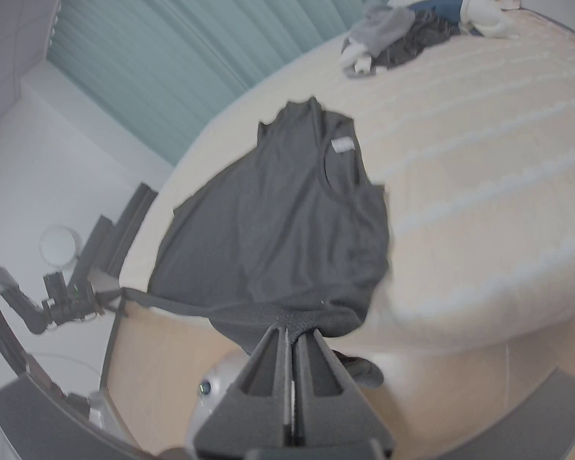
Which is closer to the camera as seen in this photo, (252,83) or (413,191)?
(413,191)

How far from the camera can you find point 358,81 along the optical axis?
13.59 inches

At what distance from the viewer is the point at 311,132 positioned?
0.326 metres

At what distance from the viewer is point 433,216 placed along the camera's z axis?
0.484 ft

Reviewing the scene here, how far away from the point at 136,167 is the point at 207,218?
253.9cm

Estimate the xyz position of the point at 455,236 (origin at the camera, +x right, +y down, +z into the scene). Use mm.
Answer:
(142, 7, 129)

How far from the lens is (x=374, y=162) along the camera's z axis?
0.220 metres

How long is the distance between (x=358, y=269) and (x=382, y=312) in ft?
0.141

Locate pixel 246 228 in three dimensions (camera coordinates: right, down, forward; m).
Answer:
(-0.063, -0.002, 0.288)

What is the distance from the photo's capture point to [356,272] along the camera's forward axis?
0.157 metres

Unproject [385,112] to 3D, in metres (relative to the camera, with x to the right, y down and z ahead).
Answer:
(0.156, -0.183, 0.249)

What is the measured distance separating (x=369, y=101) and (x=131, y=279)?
929 mm

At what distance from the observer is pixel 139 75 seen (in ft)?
4.150

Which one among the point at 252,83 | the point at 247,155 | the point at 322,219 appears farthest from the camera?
the point at 252,83

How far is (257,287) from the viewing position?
0.219 m

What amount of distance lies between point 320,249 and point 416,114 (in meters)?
0.235

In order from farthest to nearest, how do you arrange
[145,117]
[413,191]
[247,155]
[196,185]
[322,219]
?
[145,117] → [196,185] → [247,155] → [322,219] → [413,191]

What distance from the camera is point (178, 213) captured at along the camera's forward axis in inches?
21.71

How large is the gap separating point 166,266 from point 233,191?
24.9 cm

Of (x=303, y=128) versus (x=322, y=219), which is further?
(x=303, y=128)

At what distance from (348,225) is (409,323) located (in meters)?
0.107

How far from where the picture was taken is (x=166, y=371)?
2.831ft

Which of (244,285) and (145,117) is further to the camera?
(145,117)
